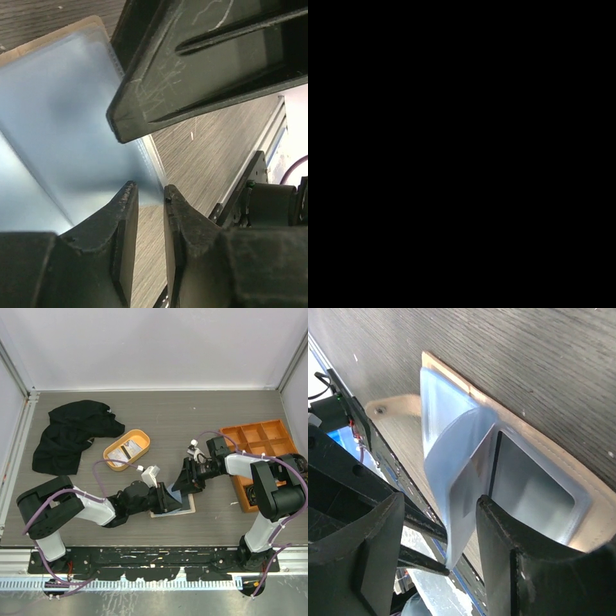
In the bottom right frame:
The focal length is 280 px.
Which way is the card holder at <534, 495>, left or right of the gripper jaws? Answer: Right
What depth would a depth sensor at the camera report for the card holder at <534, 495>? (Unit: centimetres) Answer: Roughly 14.6 centimetres
